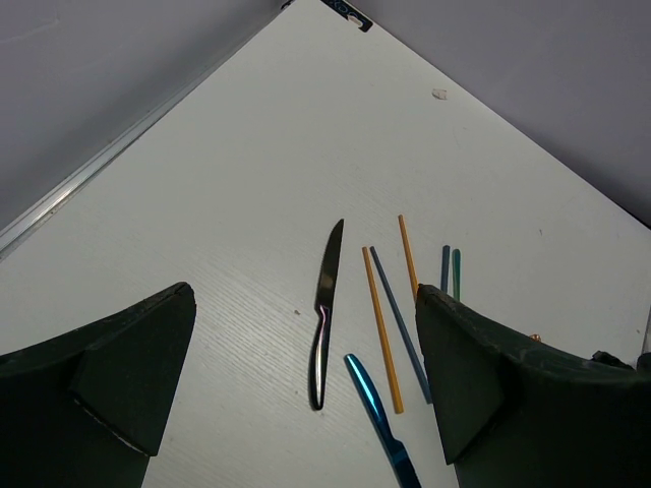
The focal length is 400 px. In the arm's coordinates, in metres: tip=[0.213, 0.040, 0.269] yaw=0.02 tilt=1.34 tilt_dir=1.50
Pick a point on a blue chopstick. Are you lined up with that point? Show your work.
Blue chopstick: at (399, 320)
Spot straight below the gripper: (212, 375)
Offset right in the picture ~ 0.200 m
Offset up in the picture ~ 0.069 m
Picture right, in the arm's axes = (cos(yaw), sin(yaw)) = (cos(0.02), sin(0.02)) = (1.000, 0.020)
Picture up, in the arm's axes = (-sin(yaw), cos(yaw)) = (-0.020, 1.000)
Move = offset right * picture right + offset up * picture up = 0.200 * (1.000, 0.020) + 0.069 * (-0.020, 1.000) = (0.199, 0.073) m
Target = tip + move = (0.213, 0.040) + (0.199, 0.073) = (0.412, 0.113) m
Length of the move = sqrt(0.199**2 + 0.073**2) = 0.212 m
Lined up (within 0.02 m)? 0.212 >= 0.02, so no
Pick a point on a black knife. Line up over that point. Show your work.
Black knife: at (326, 315)
Spot straight below the gripper: (212, 375)
Offset right in the picture ~ 0.111 m
Offset up in the picture ~ 0.067 m
Picture right, in the arm's axes = (cos(yaw), sin(yaw)) = (cos(0.02), sin(0.02)) = (1.000, 0.020)
Picture up, in the arm's axes = (-sin(yaw), cos(yaw)) = (-0.020, 1.000)
Move = offset right * picture right + offset up * picture up = 0.111 * (1.000, 0.020) + 0.067 * (-0.020, 1.000) = (0.110, 0.069) m
Target = tip + move = (0.213, 0.040) + (0.110, 0.069) = (0.323, 0.109) m
Length of the move = sqrt(0.110**2 + 0.069**2) = 0.130 m
Lined up to begin with (within 0.02 m)? 0.130 >= 0.02, so no
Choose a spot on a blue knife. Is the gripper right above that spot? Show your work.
Blue knife: at (378, 413)
Spot straight below the gripper: (212, 375)
Offset right in the picture ~ 0.169 m
Offset up in the picture ~ -0.029 m
Picture right, in the arm's axes = (cos(yaw), sin(yaw)) = (cos(0.02), sin(0.02)) = (1.000, 0.020)
Picture up, in the arm's axes = (-sin(yaw), cos(yaw)) = (-0.020, 1.000)
Move = offset right * picture right + offset up * picture up = 0.169 * (1.000, 0.020) + (-0.029) * (-0.020, 1.000) = (0.170, -0.026) m
Target = tip + move = (0.213, 0.040) + (0.170, -0.026) = (0.383, 0.014) m
Length of the move = sqrt(0.170**2 + (-0.026)**2) = 0.172 m
Lined up (within 0.02 m)? 0.172 >= 0.02, so no
